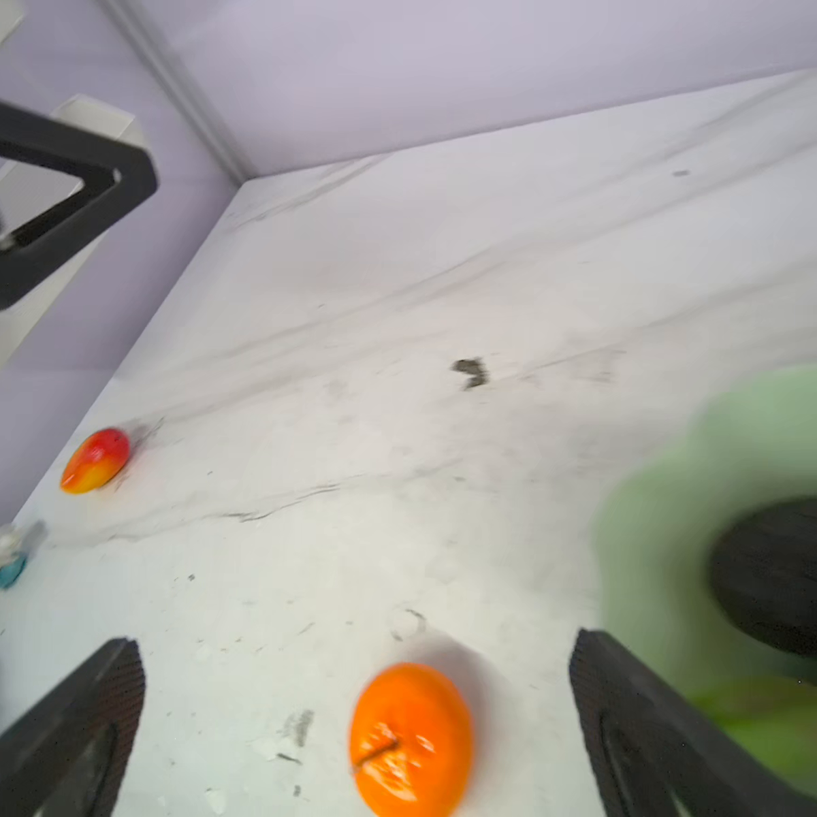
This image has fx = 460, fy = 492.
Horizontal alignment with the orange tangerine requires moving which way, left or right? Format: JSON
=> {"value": "right"}
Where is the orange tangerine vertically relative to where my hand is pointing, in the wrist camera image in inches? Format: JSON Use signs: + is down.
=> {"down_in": 5.4}
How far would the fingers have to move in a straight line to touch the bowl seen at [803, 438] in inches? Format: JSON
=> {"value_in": 8.6}
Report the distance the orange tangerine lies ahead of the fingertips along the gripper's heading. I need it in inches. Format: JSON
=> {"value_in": 2.3}
